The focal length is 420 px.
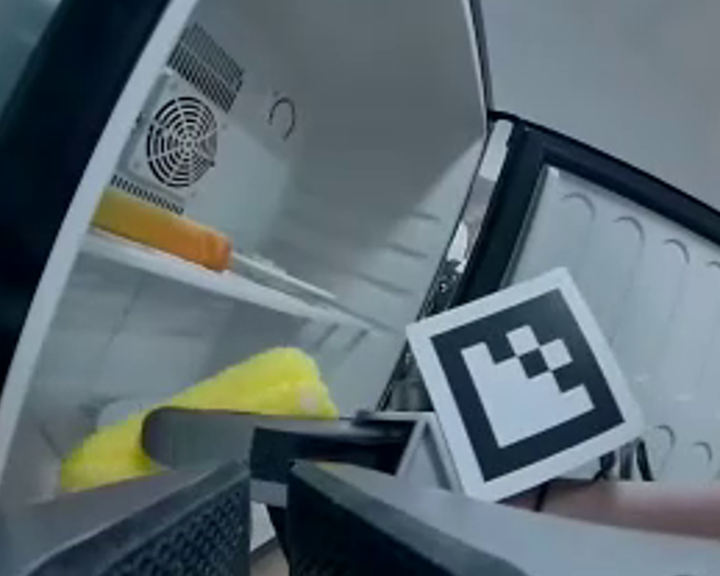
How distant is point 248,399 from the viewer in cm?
18.3

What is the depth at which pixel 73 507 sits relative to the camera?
7.0 centimetres

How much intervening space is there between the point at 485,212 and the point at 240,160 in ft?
0.816

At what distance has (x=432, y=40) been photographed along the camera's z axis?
0.978 feet

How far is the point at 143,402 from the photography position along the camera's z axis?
36.8 centimetres

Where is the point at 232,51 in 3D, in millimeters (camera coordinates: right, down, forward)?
(-110, -217, 334)

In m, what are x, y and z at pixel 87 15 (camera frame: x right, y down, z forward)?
(-0.052, -0.055, 0.062)

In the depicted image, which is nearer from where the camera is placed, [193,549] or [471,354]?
[193,549]

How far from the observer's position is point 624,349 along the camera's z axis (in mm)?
403

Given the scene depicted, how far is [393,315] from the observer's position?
422 mm

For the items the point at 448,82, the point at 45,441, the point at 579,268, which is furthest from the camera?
the point at 579,268

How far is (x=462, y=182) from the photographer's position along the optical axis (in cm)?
42.0

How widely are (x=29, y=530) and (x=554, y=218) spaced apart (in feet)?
1.466

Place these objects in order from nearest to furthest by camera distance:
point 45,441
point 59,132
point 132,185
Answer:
point 59,132, point 45,441, point 132,185

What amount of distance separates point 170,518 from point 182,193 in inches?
12.66

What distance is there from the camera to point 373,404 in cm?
41.5

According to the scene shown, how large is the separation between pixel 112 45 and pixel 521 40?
3.341 meters

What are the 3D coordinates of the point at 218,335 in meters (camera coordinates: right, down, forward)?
(-0.161, 0.057, 0.464)

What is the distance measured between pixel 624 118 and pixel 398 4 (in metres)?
3.074

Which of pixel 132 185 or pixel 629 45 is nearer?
pixel 132 185

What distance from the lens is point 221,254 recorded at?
0.221 metres

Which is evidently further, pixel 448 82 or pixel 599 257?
pixel 599 257

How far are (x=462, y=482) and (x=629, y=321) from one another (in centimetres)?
36.2
